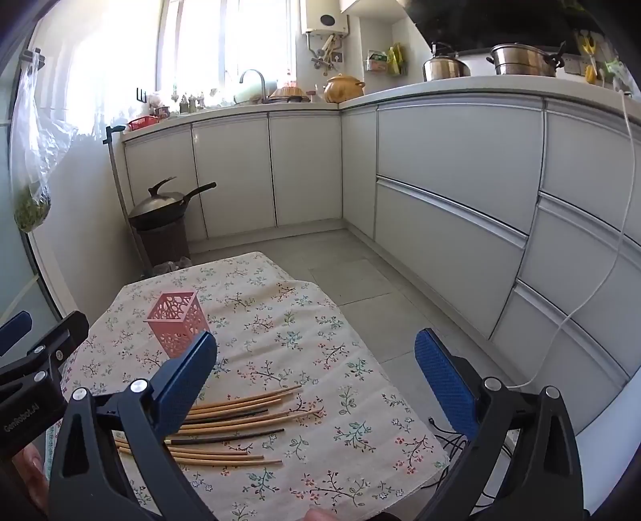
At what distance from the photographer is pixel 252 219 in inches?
52.43

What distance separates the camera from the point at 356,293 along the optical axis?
3.151 feet

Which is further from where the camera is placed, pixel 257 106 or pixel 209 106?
pixel 209 106

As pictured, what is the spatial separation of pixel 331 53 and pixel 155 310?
1.99 meters

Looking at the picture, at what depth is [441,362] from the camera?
0.08 m

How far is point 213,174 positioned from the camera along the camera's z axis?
114.3cm

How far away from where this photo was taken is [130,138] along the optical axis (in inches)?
34.44

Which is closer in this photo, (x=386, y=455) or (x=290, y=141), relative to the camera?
(x=386, y=455)

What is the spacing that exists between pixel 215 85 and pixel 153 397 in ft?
6.55

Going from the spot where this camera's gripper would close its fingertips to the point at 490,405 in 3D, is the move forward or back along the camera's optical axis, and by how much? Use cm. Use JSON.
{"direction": "back", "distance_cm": 7.6}

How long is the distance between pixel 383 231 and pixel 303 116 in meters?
0.74

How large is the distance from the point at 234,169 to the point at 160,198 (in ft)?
1.38

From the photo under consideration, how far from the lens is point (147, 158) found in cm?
97.2

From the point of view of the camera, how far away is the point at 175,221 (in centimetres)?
96.8

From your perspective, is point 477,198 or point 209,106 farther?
point 209,106

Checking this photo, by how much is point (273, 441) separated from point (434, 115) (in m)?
0.86

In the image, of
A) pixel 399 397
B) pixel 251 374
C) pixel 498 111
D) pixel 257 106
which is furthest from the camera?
pixel 257 106

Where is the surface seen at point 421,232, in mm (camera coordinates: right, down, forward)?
(370, -114, 811)

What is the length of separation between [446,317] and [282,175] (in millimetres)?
1049

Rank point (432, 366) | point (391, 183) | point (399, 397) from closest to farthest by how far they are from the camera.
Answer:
point (432, 366) < point (399, 397) < point (391, 183)

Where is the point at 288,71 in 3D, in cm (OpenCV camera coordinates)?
(-20.8, -145.1, 142.1)

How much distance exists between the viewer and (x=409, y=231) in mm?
883

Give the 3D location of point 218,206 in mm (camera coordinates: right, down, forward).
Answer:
(-525, -317, 1233)

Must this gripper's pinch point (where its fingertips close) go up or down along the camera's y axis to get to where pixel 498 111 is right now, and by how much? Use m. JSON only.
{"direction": "up", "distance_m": 0.402}

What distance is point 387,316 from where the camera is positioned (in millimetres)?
833

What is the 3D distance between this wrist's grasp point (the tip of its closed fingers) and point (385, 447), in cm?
22.4

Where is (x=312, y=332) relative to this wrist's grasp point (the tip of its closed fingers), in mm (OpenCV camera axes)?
(-8, 82, 292)
